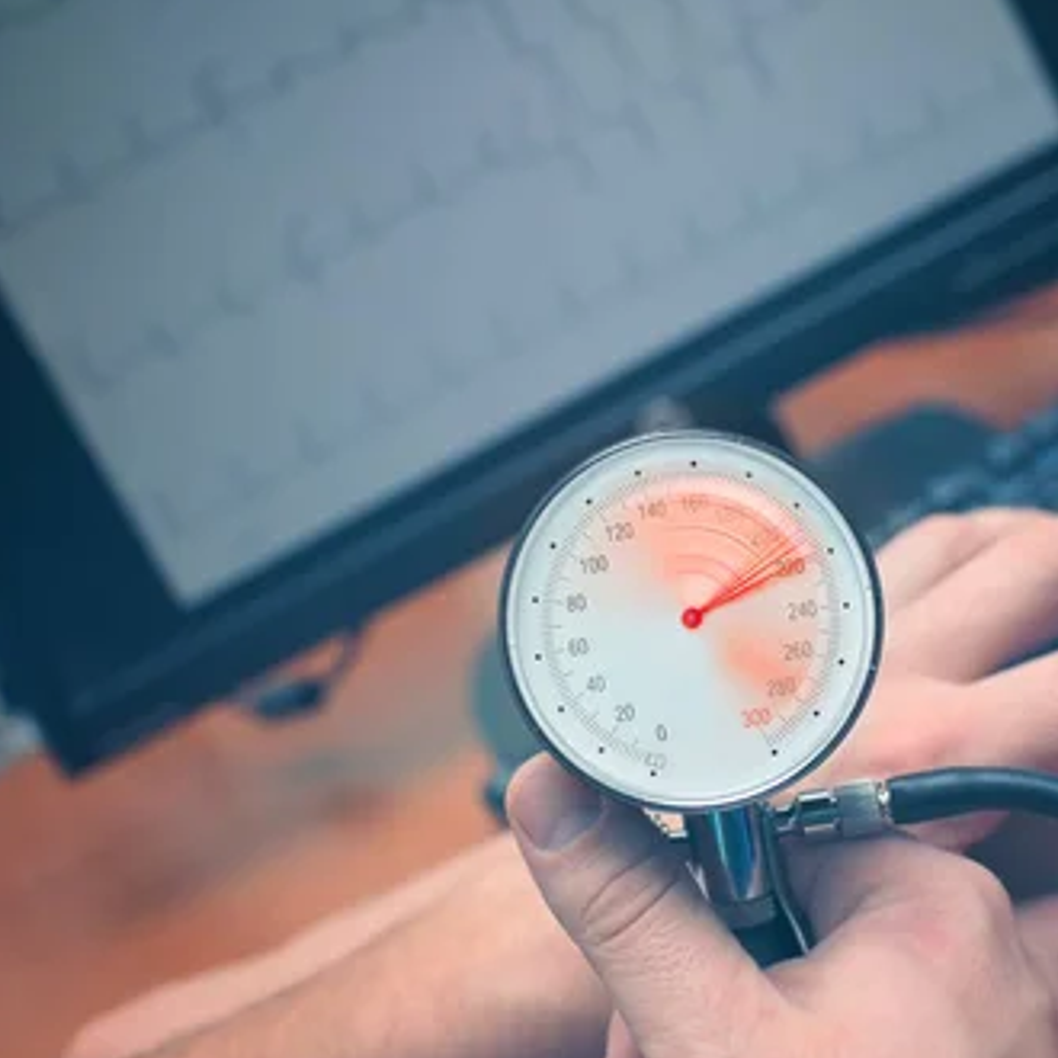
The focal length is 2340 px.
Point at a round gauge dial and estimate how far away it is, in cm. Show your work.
Pixel: (690, 620)
Edge pixels: (546, 498), (831, 745)
Size in pixels = sqrt((831 - 546)**2 + (745 - 498)**2) = 377 px
Physical size ~ 6.2 cm
Depth = focal length * physical size / size in pixels = 2340 * 6.2 / 377 = 38.5 cm
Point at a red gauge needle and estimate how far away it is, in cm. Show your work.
Pixel: (742, 581)
Edge pixels: (684, 623), (799, 546)
Size in pixels = sqrt((799 - 684)**2 + (623 - 546)**2) = 138 px
Physical size ~ 2.3 cm
Depth = focal length * physical size / size in pixels = 2340 * 2.3 / 138 = 39.0 cm
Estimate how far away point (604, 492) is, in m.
0.384
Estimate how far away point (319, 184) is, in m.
0.537
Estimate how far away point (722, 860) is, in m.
0.384
